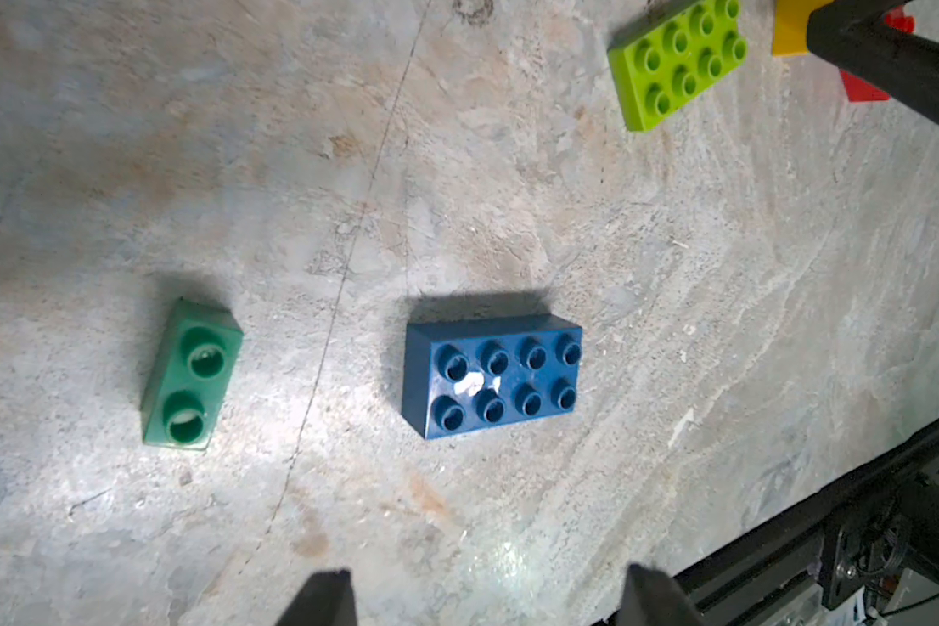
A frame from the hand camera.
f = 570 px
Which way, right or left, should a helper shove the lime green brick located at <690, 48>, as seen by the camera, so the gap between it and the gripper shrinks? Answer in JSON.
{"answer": "left"}

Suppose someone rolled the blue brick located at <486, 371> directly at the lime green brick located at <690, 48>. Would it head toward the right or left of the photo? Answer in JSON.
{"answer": "right"}

